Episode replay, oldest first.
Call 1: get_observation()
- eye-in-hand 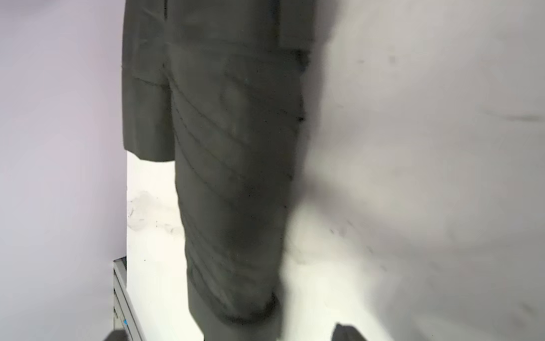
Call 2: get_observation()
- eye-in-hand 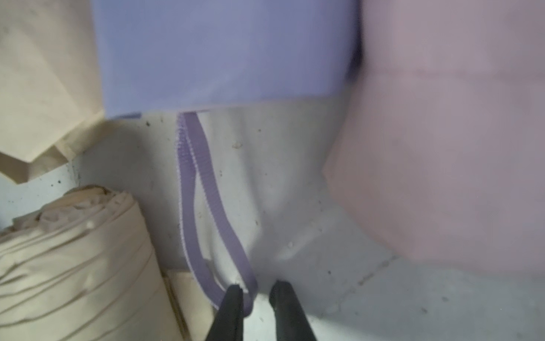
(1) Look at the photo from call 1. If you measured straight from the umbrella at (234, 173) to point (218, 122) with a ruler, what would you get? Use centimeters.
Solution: 1.7
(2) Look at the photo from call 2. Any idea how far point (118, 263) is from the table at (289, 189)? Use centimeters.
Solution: 6.4
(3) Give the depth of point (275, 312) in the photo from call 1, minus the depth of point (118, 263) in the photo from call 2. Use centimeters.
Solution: 5.2
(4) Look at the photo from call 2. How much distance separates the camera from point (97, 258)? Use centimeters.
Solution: 8.0
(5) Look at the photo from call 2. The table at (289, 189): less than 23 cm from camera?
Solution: Yes
